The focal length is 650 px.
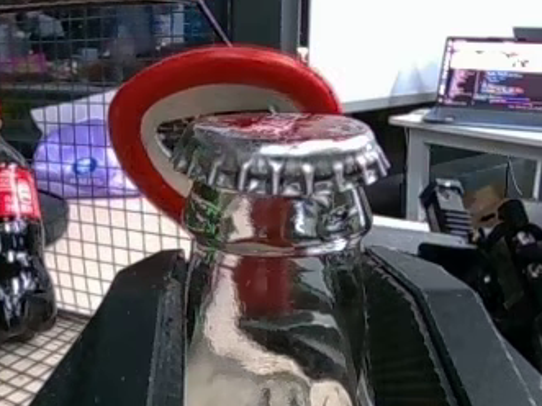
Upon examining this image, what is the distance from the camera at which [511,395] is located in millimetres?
64

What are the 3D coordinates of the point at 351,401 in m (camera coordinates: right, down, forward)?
(0.011, 0.027, 0.087)

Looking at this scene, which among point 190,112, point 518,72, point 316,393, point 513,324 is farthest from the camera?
point 518,72

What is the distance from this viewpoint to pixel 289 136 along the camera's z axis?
0.280 feet

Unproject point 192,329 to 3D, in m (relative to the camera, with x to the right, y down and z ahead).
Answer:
(-0.011, 0.018, 0.092)

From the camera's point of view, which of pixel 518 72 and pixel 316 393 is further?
pixel 518 72

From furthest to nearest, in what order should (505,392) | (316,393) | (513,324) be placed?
(513,324) > (316,393) > (505,392)

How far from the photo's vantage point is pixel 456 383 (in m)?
0.066

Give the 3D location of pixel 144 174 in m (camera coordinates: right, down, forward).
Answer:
(-0.026, -0.006, 0.130)

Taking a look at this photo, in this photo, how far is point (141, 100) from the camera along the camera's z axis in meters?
0.123

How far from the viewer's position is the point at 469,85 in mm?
1752

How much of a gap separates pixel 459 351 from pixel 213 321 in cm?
3.4

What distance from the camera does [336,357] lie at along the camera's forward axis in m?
0.087

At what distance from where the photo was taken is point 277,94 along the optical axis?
0.413 feet

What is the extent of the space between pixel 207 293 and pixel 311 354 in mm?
17

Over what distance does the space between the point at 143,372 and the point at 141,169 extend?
0.225 feet

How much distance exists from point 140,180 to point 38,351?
0.293m

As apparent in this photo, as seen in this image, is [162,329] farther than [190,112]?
No

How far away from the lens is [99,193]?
0.713 meters

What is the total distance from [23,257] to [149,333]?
1.081 feet

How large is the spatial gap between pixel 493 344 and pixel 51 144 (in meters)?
0.679

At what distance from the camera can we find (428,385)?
0.231 ft

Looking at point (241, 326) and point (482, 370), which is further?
point (241, 326)
